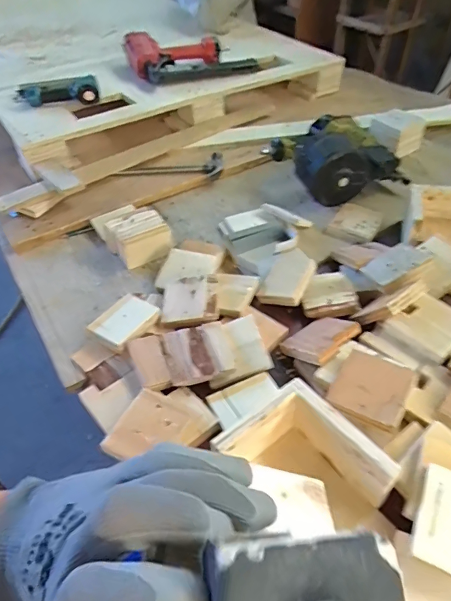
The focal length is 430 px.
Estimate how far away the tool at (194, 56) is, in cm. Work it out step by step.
Opposite edges: (126, 56), (260, 66)
Actual size across the line of sight: about 36.4 cm
Size in pixels = sqrt((260 - 126)^2 + (66 - 56)^2) = 134 px
Distance from the camera = focal length * actual size / size in pixels = 430 * 36.4 / 134 = 116.8 cm
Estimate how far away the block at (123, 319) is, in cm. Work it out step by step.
Opposite edges: (101, 341), (149, 302)
Actual size across the line of sight: about 9.4 cm
Size in pixels = sqrt((149 - 101)^2 + (341 - 302)^2) = 62 px
Distance from the camera = focal length * actual size / size in pixels = 430 * 9.4 / 62 = 65.2 cm
